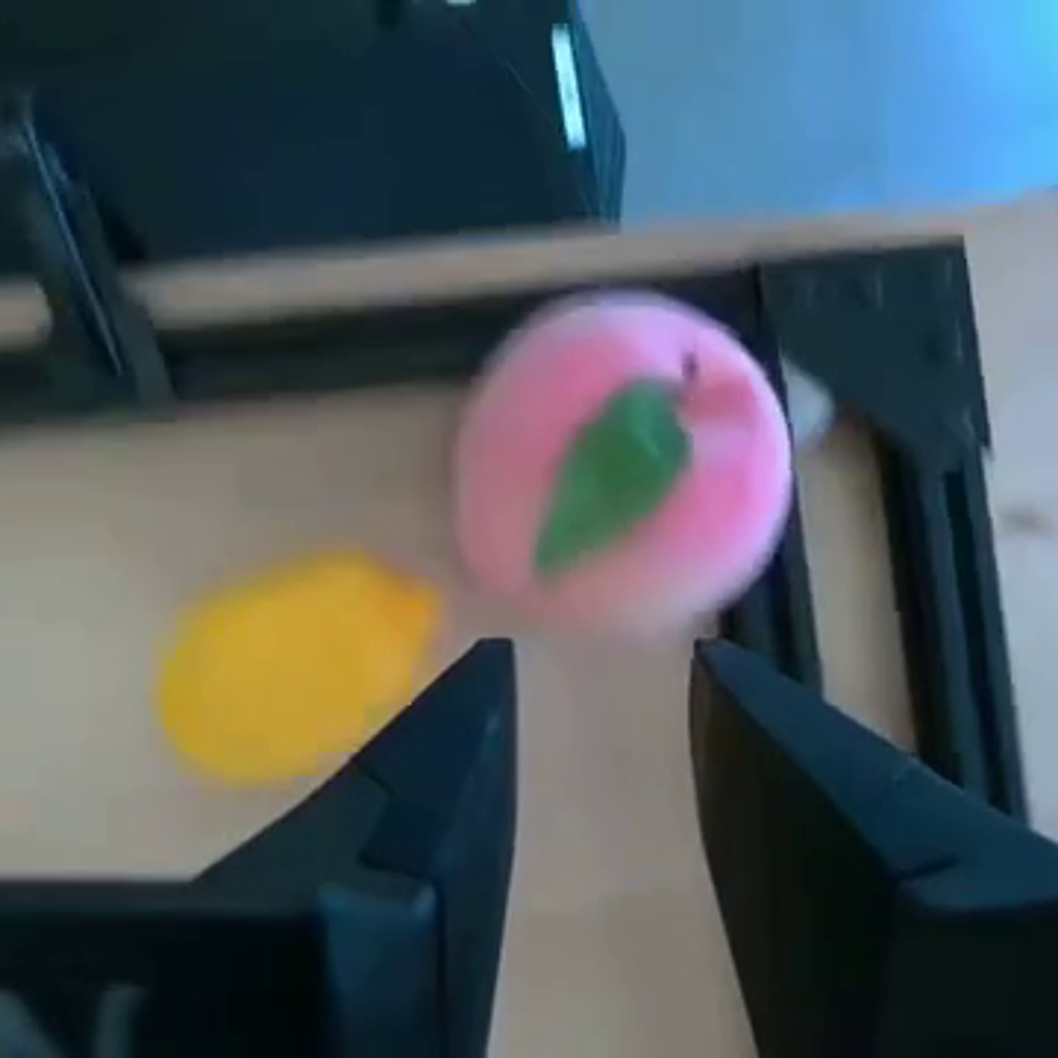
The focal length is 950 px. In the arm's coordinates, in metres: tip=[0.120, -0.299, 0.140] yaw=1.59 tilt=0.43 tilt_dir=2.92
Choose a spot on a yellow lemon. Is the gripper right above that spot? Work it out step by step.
Yellow lemon: at (301, 648)
Where the gripper would land: (482, 625)
Gap right in the picture ≈ -0.043 m
Gap up in the picture ≈ -0.002 m
Picture right, in the arm's axes = (cos(yaw), sin(yaw)) = (cos(1.59), sin(1.59)) = (-0.019, 1.000)
Picture up, in the arm's axes = (-sin(yaw), cos(yaw)) = (-1.000, -0.019)
Move = gap right × picture right + gap up × picture up = -0.043 × (-0.019, 1.000) + (-0.002) × (-1.000, -0.019) = (0.003, -0.043) m
Goal = tip + move = (0.120, -0.299) + (0.003, -0.043) = (0.123, -0.342) m
Distance to move = √(0.003² + (-0.043)²) = 0.043 m
Lined up (within 0.02 m)? 0.043 ≥ 0.02, so no
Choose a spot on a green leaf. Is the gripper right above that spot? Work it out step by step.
Green leaf: at (627, 459)
Where the gripper would land: (482, 625)
Gap right in the picture ≈ 0.022 m
Gap up in the picture ≈ 0.036 m
Picture right, in the arm's axes = (cos(yaw), sin(yaw)) = (cos(1.59), sin(1.59)) = (-0.019, 1.000)
Picture up, in the arm's axes = (-sin(yaw), cos(yaw)) = (-1.000, -0.019)
Move = gap right × picture right + gap up × picture up = 0.022 × (-0.019, 1.000) + 0.036 × (-1.000, -0.019) = (-0.036, 0.021) m
Goal = tip + move = (0.120, -0.299) + (-0.036, 0.021) = (0.084, -0.278) m
Distance to move = √((-0.036)² + 0.021²) = 0.042 m
Lined up (within 0.02 m)? 0.042 ≥ 0.02, so no
